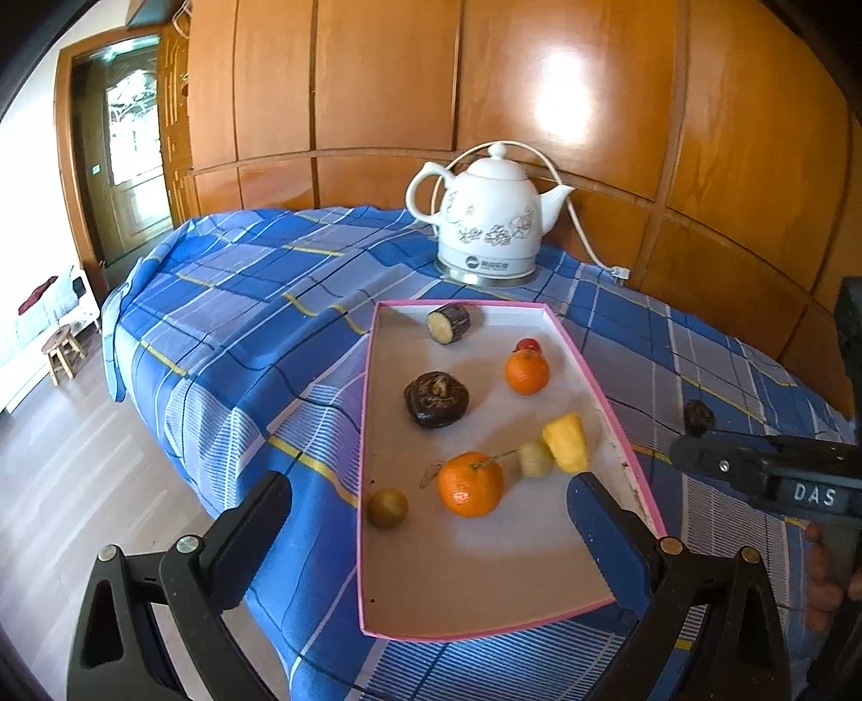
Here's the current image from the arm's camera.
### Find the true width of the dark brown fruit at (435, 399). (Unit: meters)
approximately 0.048 m

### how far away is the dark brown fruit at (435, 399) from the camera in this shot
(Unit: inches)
approximately 9.5 in

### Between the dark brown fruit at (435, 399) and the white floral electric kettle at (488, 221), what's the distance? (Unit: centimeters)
approximately 26.2 cm

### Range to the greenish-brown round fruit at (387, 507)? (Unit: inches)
approximately 7.1 in

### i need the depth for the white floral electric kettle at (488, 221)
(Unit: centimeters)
approximately 38.1 cm

